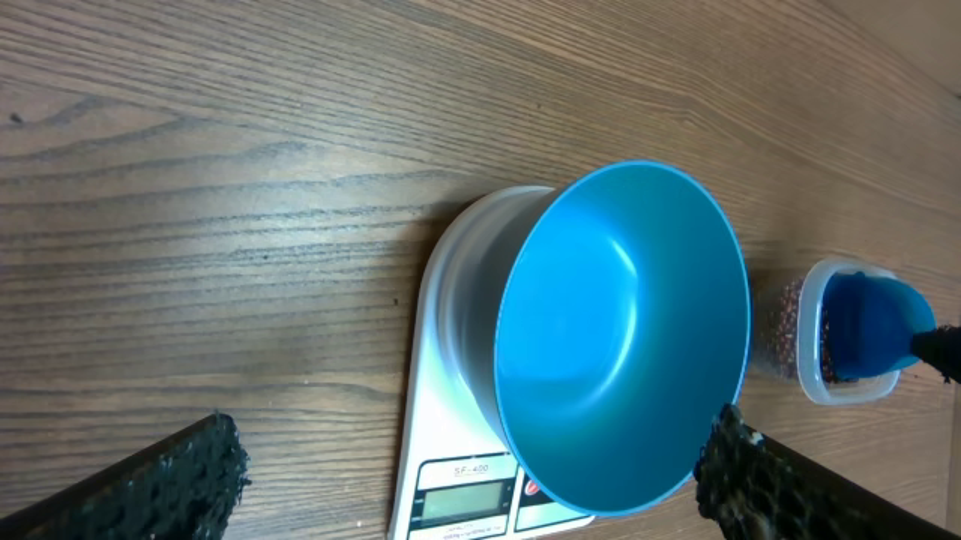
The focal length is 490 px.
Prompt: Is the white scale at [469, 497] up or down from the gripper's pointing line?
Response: down

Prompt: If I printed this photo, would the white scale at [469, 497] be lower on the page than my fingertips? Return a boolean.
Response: true

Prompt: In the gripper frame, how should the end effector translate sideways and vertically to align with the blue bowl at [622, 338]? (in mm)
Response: right: 88; down: 101

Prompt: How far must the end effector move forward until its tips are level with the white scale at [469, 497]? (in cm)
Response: 12.6

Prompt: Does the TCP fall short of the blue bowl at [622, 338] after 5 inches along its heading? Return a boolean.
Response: true

